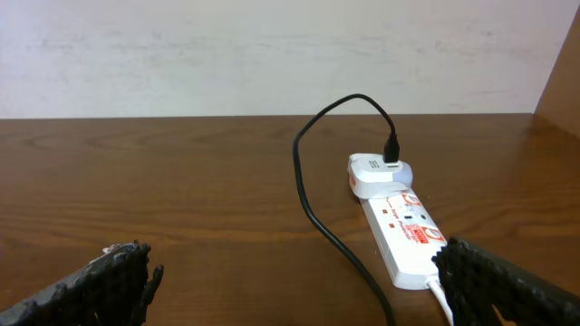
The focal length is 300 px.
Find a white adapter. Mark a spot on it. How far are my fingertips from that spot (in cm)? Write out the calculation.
Where the fingertips would meet: pixel (286, 269), depth ≈ 9.5 cm
White adapter: pixel (408, 234), depth ≈ 29.2 cm
Forward = object depth − fingertip depth = 29.2 − 9.5 = 19.7 cm
Right of the fingertips ≈ 12.1 cm
Down from the fingertips ≈ 3.8 cm
Total distance = √(forward² + right² + down²) = √(19.7² + 12.1² + 3.8²) = 23.4 cm
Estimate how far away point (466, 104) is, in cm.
62.0
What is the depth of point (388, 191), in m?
0.340
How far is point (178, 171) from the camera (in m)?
0.434
